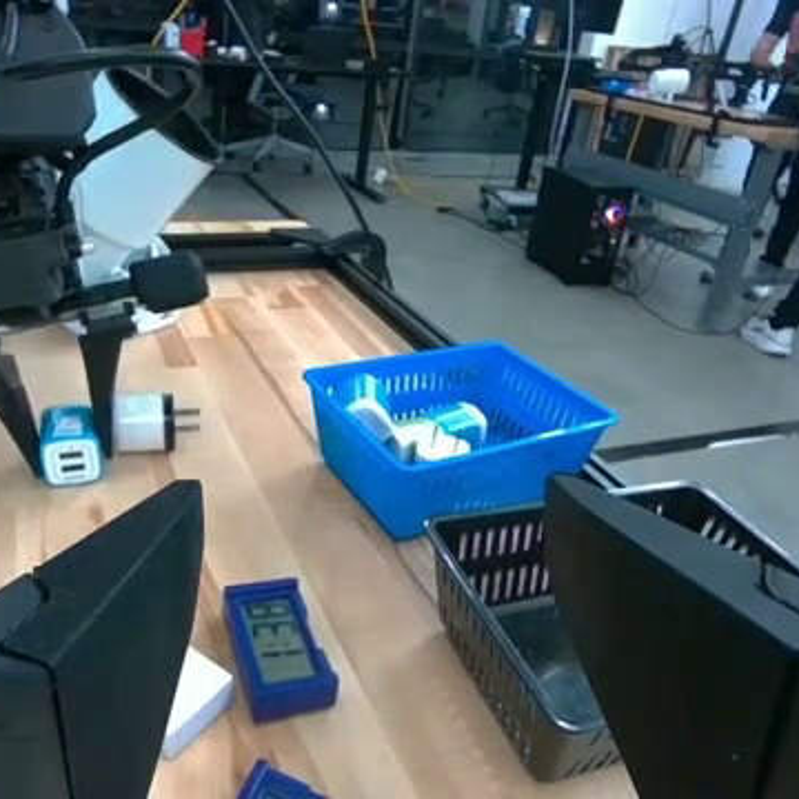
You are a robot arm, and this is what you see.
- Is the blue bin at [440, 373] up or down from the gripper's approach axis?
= down
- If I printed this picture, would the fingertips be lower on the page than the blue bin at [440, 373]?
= yes
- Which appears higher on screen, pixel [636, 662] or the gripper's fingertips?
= the gripper's fingertips
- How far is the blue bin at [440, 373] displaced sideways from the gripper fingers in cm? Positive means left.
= -6.7
